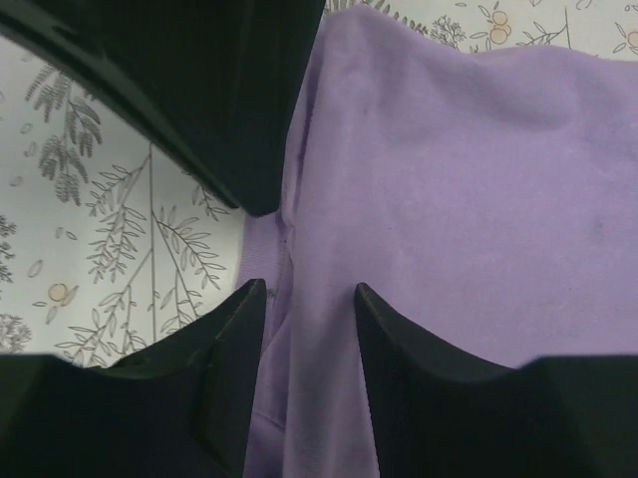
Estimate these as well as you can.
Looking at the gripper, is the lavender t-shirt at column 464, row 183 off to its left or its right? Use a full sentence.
To bring the tool in line with the lavender t-shirt at column 464, row 183, nudge it right.
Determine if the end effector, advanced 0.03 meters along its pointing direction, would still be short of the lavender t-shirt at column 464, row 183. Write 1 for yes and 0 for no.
1
